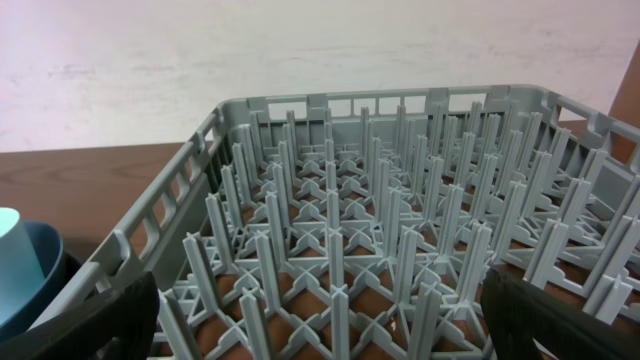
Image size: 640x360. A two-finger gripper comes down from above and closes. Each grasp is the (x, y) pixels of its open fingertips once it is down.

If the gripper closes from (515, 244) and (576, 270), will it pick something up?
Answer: Yes

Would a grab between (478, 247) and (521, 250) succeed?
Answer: No

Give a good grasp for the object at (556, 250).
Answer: [[517, 261], [576, 248]]

